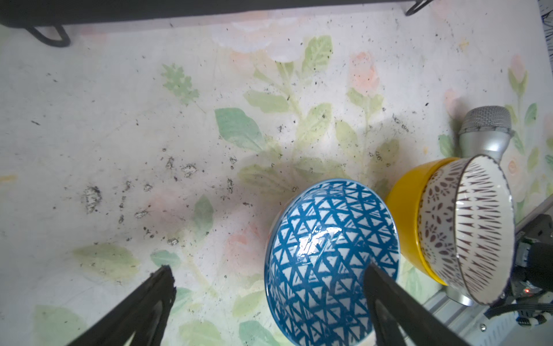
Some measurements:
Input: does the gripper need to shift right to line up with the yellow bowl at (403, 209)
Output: Yes.
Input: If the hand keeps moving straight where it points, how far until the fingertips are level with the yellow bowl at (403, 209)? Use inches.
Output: 3.2
